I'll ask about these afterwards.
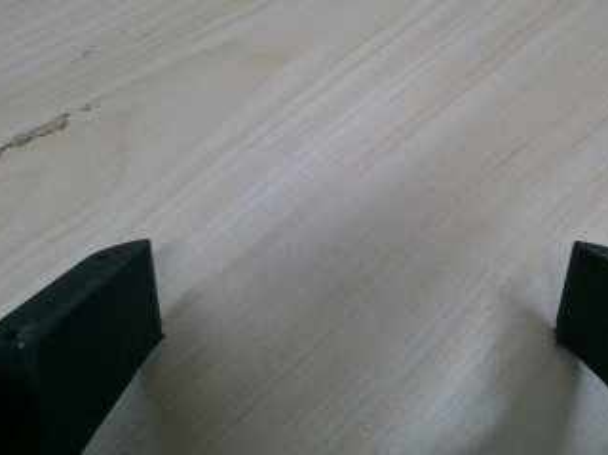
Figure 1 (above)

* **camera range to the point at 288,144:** 12 cm.
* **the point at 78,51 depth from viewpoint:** 14 cm.
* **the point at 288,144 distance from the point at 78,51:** 8 cm.
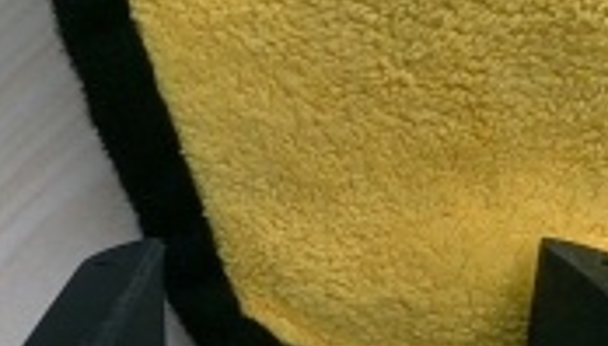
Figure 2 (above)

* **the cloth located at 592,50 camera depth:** 9 cm.
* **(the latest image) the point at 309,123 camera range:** 9 cm.
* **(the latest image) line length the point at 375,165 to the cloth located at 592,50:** 3 cm.
